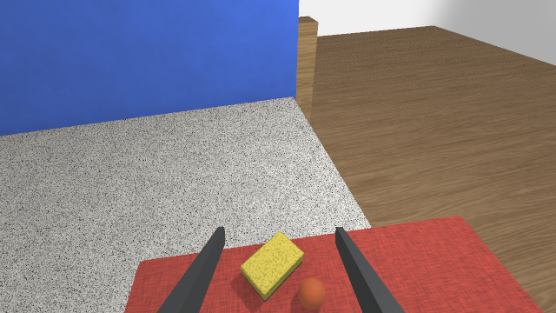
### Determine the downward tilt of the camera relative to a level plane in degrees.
42°

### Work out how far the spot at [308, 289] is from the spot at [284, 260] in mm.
58 mm

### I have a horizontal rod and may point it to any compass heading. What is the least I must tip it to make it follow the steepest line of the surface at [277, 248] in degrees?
0°

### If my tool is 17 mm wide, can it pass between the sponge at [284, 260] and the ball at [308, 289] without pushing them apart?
yes

